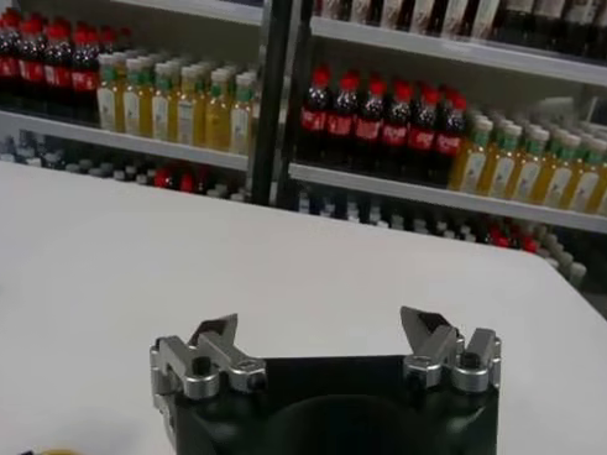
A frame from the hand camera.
Report the depth value at pixel <580, 414>. In m, please. No need to be exact. Just the number.

0.33

camera to pixel <355, 333> distance pls
In m, please. No need to be exact. Just the number.

0.39

Please estimate how far pixel <241, 99> lies from pixel <309, 301>. In m, please. No need to be exact. Just the number.

0.80

Need depth of pixel <324, 132> from the camera. In m, please. No need to be exact. Just the number.

1.09

